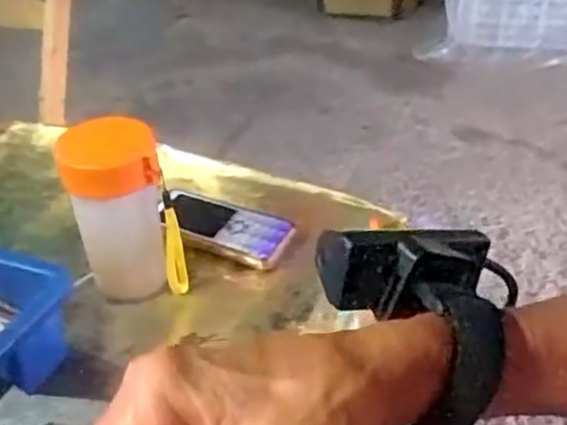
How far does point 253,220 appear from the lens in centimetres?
59.8

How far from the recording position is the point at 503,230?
1.464m

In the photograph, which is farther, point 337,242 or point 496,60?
point 496,60

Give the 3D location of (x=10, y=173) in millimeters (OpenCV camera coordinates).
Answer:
(-281, -40, 701)

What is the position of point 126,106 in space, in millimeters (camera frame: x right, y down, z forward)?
(-477, -322, 2103)

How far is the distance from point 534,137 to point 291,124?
0.586m

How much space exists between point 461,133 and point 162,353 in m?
1.607

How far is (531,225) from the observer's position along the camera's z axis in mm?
1472

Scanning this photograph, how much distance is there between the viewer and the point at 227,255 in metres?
0.581

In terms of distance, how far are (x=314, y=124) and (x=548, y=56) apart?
2.297ft

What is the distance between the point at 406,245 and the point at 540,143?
5.007 feet

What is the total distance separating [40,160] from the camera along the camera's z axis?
28.16 inches

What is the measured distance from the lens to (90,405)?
39.5cm

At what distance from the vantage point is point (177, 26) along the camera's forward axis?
2.695 m

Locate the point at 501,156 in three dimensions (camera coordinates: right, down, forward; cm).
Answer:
(49.7, -12.8, 165.7)

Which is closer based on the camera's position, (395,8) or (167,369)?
(167,369)

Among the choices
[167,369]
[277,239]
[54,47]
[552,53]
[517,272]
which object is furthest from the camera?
[552,53]

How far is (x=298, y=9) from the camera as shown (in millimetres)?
2494

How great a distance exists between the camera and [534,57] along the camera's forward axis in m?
2.005

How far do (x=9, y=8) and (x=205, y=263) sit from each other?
0.820 m

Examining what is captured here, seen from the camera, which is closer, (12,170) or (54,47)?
(12,170)

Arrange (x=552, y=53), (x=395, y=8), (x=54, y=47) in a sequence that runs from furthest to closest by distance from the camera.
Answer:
(x=395, y=8), (x=552, y=53), (x=54, y=47)

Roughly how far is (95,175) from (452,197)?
1.228 metres
